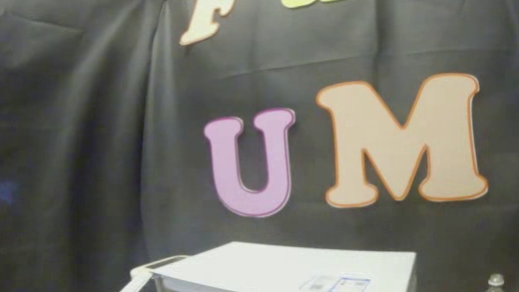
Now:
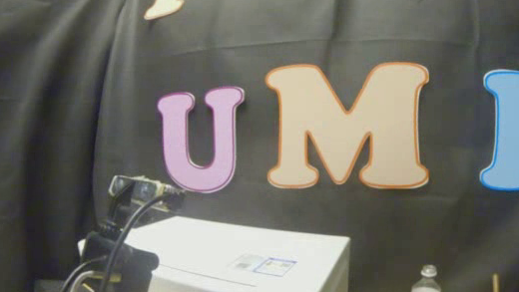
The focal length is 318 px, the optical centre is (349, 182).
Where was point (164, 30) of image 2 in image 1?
[202, 54]
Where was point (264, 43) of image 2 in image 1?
[310, 62]
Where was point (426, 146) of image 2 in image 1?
[483, 155]
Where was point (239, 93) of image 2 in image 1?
[289, 114]
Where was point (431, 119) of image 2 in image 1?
[485, 128]
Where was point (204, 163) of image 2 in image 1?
[257, 187]
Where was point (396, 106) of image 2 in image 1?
[450, 117]
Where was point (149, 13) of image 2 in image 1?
[184, 38]
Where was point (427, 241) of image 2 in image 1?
[492, 251]
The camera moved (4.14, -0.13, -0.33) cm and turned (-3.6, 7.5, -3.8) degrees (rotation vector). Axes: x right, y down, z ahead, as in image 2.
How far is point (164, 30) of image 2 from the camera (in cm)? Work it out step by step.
Match in image 1: (202, 54)
Lens distortion: too large to triangulate
Depth by eye ~ 74.0 cm
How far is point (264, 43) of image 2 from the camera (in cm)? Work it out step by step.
Match in image 1: (310, 62)
Lens distortion: too large to triangulate
Depth by eye ~ 69.9 cm
